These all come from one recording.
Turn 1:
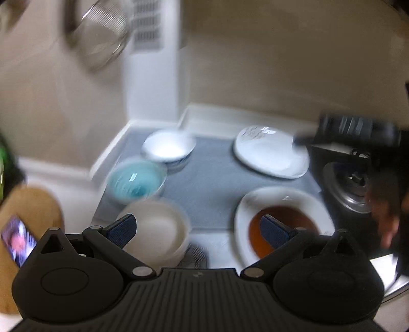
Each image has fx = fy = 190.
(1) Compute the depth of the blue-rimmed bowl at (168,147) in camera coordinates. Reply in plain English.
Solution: Measured from the camera, the blue-rimmed bowl at (168,147) is 0.445 m away.
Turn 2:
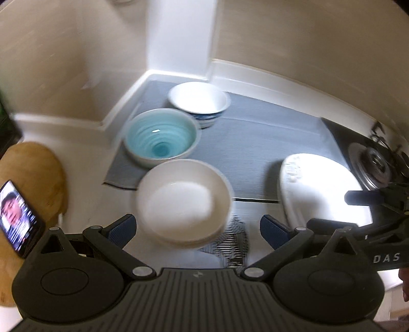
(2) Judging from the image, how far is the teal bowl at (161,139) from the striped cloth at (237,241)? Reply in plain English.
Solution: Taking depth into account, the teal bowl at (161,139) and the striped cloth at (237,241) are 0.222 m apart.
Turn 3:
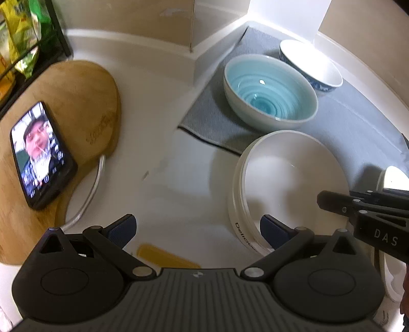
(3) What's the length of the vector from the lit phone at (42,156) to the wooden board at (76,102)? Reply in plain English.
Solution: In the real scene, the lit phone at (42,156) and the wooden board at (76,102) are separated by 0.099 m, point to point.
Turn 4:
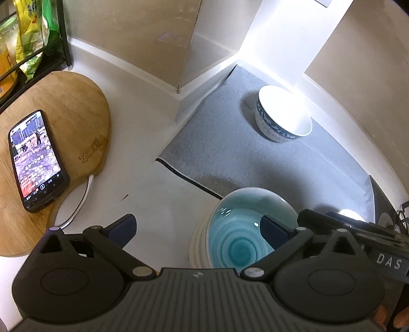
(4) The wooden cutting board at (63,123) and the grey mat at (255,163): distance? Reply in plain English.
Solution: Measured in 3D, the distance from the wooden cutting board at (63,123) to the grey mat at (255,163) is 0.333 m.
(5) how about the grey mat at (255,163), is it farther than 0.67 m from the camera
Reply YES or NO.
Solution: NO
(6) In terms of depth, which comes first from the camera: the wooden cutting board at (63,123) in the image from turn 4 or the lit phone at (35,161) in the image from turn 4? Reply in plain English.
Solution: In the comparison between the wooden cutting board at (63,123) in the image from turn 4 and the lit phone at (35,161) in the image from turn 4, the closer to the camera is the lit phone.
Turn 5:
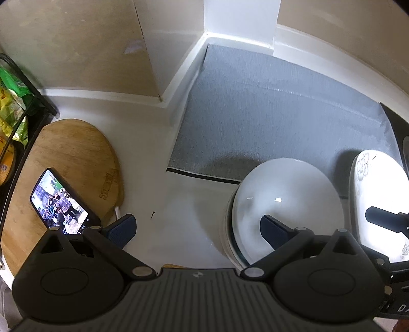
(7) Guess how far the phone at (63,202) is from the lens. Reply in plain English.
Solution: The image puts the phone at (63,202) at a depth of 0.253 m.
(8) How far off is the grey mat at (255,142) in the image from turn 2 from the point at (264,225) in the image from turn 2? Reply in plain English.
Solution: The point at (264,225) in the image from turn 2 and the grey mat at (255,142) in the image from turn 2 are 0.302 m apart.
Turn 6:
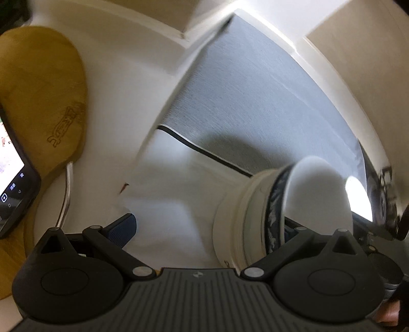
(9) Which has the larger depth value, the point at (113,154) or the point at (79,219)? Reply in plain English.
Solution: Between the point at (113,154) and the point at (79,219), the greater distance from the camera belongs to the point at (113,154).
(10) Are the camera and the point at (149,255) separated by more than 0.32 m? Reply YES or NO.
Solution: NO
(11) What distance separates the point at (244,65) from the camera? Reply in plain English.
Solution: Measured from the camera, the point at (244,65) is 0.268 m away.
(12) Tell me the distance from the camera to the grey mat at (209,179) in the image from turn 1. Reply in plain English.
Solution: The range from the camera to the grey mat at (209,179) in the image from turn 1 is 0.408 m.
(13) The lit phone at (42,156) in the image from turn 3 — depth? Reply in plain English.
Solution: Seen from the camera, the lit phone at (42,156) in the image from turn 3 lies at a depth of 0.178 m.
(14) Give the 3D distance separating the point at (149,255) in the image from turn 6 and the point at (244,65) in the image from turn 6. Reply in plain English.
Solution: The distance from the point at (149,255) in the image from turn 6 to the point at (244,65) in the image from turn 6 is 0.288 m.
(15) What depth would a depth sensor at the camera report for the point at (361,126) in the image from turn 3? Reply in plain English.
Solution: The point at (361,126) in the image from turn 3 has a depth from the camera of 0.277 m.
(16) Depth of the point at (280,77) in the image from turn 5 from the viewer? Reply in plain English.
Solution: In camera coordinates, the point at (280,77) in the image from turn 5 has a depth of 0.347 m.
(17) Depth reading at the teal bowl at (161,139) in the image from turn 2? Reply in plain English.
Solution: The teal bowl at (161,139) in the image from turn 2 appears at a camera distance of 0.351 m.
